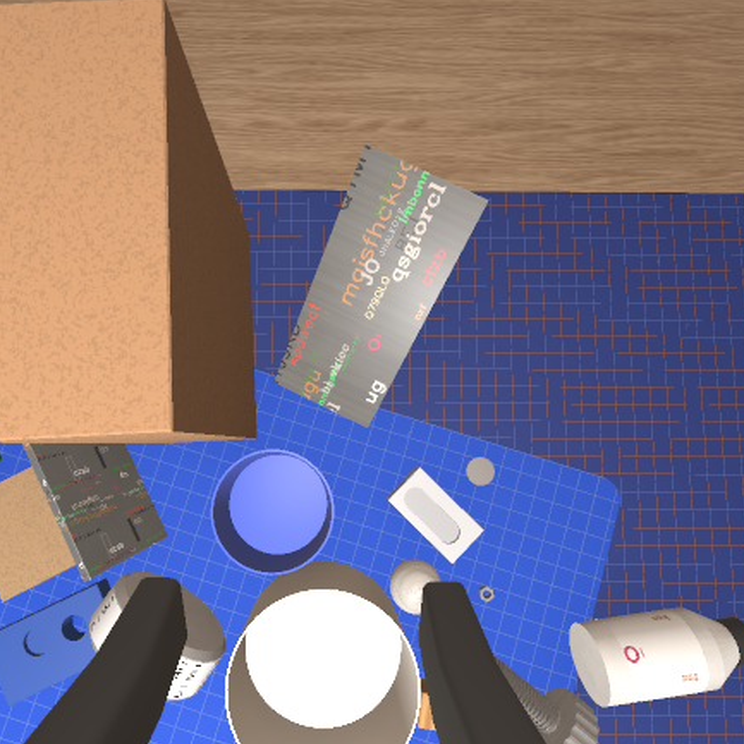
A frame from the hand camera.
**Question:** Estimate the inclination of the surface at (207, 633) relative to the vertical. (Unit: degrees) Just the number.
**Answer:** 0

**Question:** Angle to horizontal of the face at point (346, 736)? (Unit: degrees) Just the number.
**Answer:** 90

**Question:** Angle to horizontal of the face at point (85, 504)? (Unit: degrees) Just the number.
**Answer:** 63

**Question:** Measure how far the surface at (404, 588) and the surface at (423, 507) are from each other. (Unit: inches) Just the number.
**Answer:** 2

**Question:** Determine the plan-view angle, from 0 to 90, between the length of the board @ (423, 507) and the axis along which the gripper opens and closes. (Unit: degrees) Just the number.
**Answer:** 44

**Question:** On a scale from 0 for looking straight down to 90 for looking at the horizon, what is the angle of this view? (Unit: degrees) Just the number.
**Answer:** 10

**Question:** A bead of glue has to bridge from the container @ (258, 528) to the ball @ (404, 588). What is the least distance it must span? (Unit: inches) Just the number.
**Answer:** 2

